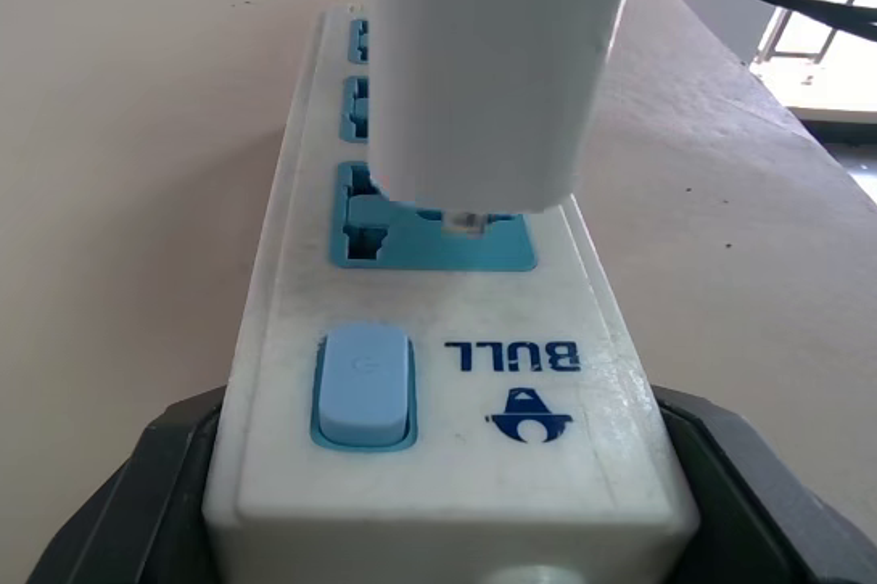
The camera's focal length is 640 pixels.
Width-wise, the pale blue switch at (366, 364) comes in at 1 cm.
From the look of it, the pale blue switch at (366, 364) is 8 cm from the camera.
The distance from the camera to the power strip at (533, 488) is 7 cm.
